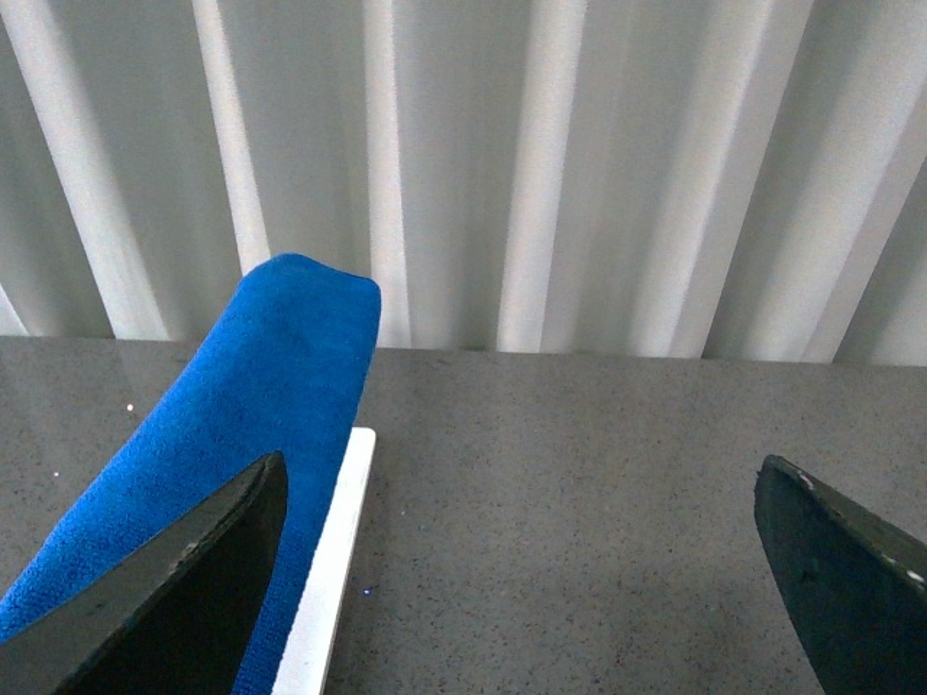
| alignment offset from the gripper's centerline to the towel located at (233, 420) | 12.7 centimetres left and 10.9 centimetres down |
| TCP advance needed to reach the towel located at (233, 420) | 16.5 centimetres |
